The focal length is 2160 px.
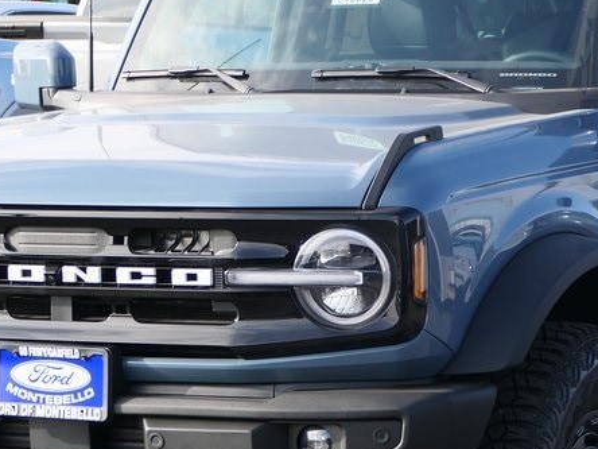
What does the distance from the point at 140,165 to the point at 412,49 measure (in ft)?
4.31

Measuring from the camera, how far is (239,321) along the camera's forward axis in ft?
15.1

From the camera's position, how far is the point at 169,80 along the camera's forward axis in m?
6.16

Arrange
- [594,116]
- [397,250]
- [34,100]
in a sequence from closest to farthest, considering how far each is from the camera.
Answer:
[397,250], [594,116], [34,100]

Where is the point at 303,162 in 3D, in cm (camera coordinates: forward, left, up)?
(474, -1, 14)

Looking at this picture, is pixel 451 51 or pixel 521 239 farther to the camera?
pixel 451 51

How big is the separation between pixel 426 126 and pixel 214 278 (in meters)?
0.74

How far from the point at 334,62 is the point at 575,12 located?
0.68 meters

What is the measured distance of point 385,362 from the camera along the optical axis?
4.55 meters

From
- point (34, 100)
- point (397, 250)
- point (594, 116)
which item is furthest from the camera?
point (34, 100)

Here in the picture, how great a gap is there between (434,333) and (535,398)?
1.10 ft

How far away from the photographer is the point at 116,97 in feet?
19.9

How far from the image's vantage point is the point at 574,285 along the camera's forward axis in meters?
5.19

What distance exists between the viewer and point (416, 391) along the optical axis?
453 centimetres

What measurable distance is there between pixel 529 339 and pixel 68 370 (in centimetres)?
100

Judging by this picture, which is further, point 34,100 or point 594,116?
point 34,100

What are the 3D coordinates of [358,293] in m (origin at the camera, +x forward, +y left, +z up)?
(4.56, -0.13, -0.14)

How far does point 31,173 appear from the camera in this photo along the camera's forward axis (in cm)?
488

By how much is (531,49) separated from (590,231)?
2.54ft

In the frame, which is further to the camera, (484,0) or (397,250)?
(484,0)

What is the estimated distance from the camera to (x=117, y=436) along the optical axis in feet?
15.3

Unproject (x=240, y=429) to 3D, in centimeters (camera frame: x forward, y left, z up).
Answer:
(450, 12, -43)

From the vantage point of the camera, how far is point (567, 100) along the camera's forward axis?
5.44 meters
